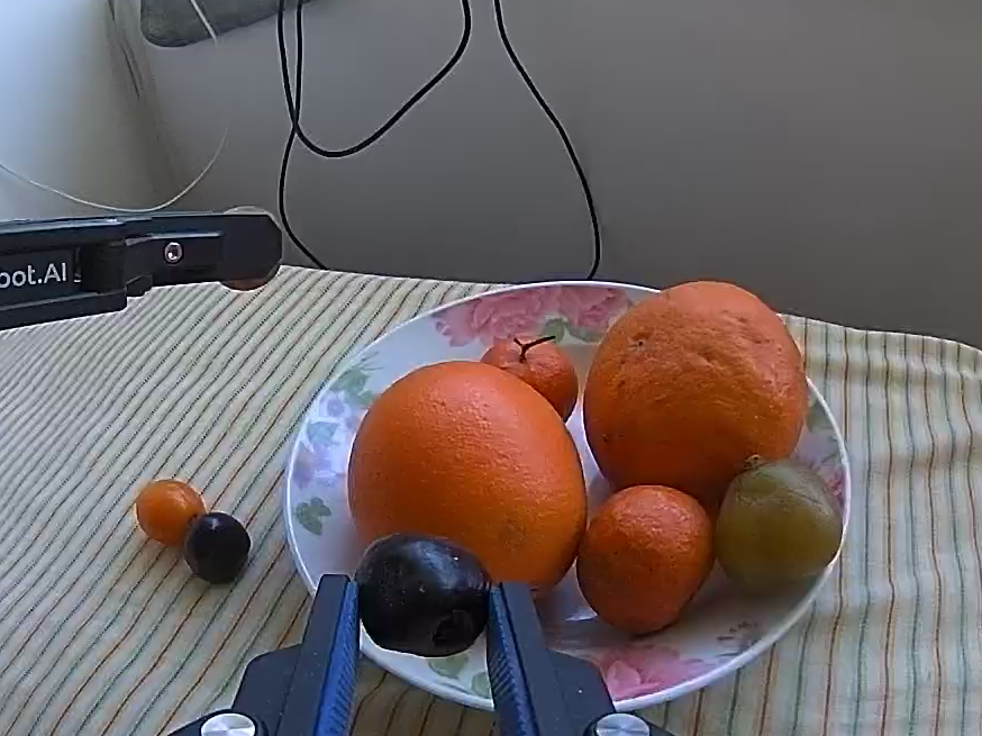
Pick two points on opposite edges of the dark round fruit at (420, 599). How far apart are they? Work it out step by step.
True size ≈ 2.1 cm
Opposite edges: (414, 653), (427, 537)
Size in pixels = √((427 - 414)² + (653 - 537)²) = 117 px
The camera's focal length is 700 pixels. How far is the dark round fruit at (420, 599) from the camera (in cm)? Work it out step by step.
Distance from the camera = focal length · true size / size in pixels = 700 · 2.1 / 117 = 12.6 cm
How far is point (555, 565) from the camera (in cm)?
16.9
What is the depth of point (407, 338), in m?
0.26
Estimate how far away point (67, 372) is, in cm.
35.4
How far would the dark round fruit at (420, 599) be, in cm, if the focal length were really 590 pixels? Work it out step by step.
Distance from the camera = focal length · true size / size in pixels = 590 · 2.1 / 117 = 10.6 cm
